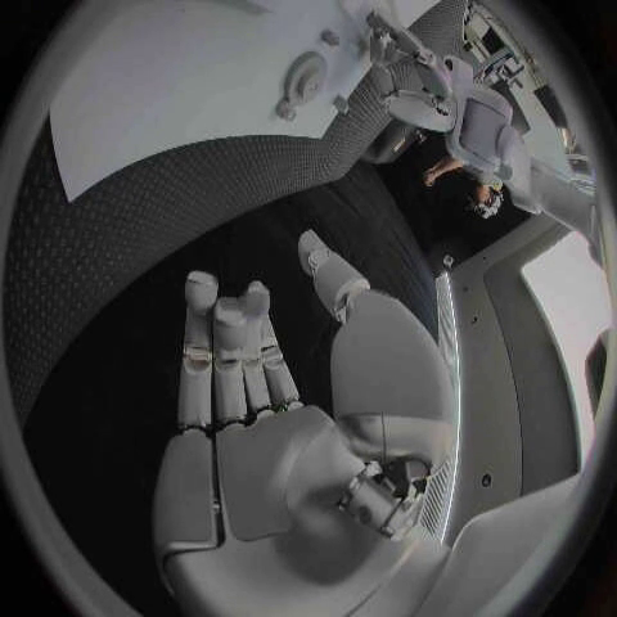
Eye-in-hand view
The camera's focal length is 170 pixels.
Given pixel (162, 206) and pixel (261, 151), the farther one from the lens is pixel (261, 151).
Between pixel (202, 187) and pixel (224, 138), the one closer to the camera is pixel (224, 138).
From the lens, pixel (174, 224) is about 18.1 cm away.
The 3D distance between pixel (224, 138) and pixel (261, 151) comes to 8.1 cm.
